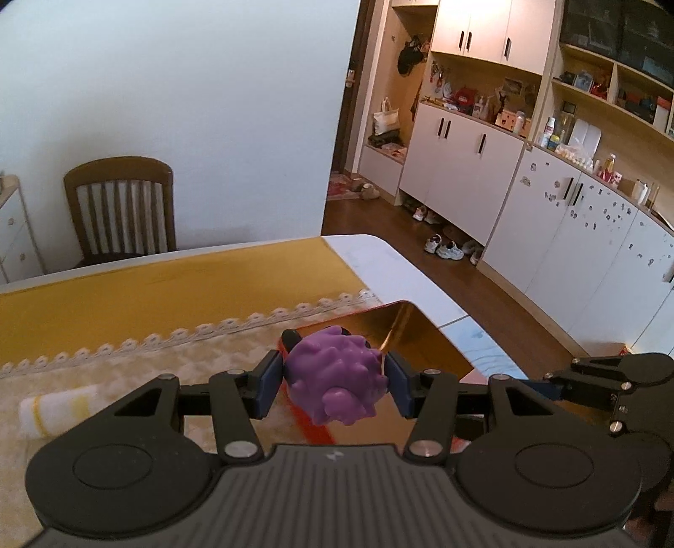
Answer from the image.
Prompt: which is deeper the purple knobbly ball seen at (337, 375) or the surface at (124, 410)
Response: The purple knobbly ball seen at (337, 375)

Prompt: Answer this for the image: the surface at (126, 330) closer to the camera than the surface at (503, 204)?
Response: Yes

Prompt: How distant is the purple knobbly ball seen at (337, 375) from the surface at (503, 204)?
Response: 2087 mm

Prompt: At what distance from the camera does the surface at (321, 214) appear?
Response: 1460 mm

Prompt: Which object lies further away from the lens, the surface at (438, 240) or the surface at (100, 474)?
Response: The surface at (438, 240)

